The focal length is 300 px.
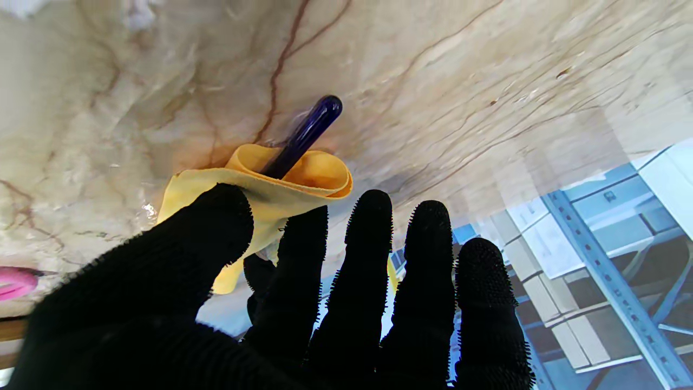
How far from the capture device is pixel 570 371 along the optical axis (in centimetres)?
28.6

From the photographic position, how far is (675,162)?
0.281 metres

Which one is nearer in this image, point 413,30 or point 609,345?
point 413,30

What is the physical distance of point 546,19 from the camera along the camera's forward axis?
3.16 inches

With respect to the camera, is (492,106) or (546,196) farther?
(546,196)

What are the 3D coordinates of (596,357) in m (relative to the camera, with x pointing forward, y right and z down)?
(0.278, 0.246, 0.145)

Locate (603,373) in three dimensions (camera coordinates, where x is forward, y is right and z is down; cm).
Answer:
(27.2, 24.8, 15.7)

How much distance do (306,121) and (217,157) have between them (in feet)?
0.107

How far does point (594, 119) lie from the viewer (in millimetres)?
161

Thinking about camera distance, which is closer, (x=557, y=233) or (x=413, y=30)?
(x=413, y=30)

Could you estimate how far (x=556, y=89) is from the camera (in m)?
0.118

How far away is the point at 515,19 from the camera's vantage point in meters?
0.077

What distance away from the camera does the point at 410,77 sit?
87 millimetres

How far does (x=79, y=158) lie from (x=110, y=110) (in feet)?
0.075

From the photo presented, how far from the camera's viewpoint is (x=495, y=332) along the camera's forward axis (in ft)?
0.312

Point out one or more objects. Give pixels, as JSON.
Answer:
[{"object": "dark glass rod", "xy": [303, 138]}]

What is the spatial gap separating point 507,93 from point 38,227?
0.179 m

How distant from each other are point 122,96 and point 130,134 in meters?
0.014
